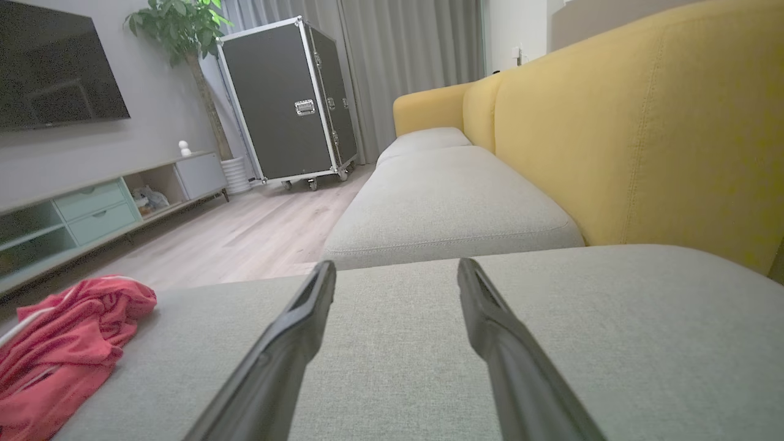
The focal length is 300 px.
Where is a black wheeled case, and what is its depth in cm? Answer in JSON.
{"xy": [288, 104], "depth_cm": 239.9}
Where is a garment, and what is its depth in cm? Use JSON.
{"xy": [67, 331], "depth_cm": 32.7}
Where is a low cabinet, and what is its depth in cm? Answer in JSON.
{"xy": [92, 207], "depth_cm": 172.1}
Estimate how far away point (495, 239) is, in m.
0.594
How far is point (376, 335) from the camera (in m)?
0.307
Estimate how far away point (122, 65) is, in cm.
227.2
